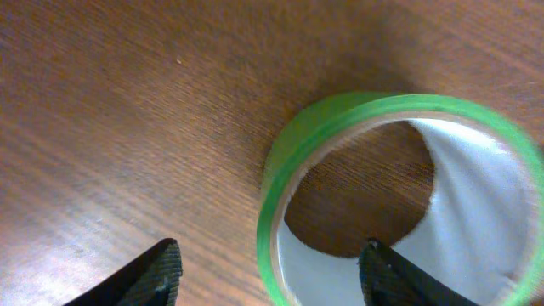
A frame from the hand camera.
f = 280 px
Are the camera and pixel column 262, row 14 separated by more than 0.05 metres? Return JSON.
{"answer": true}
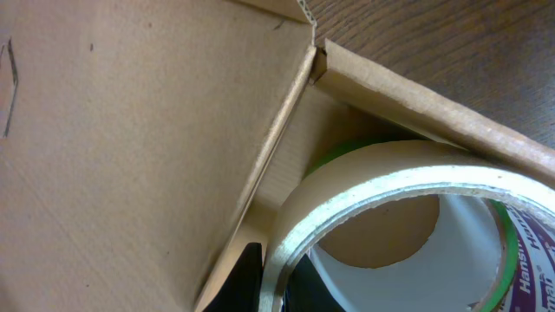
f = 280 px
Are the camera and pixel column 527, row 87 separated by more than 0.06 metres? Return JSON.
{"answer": true}
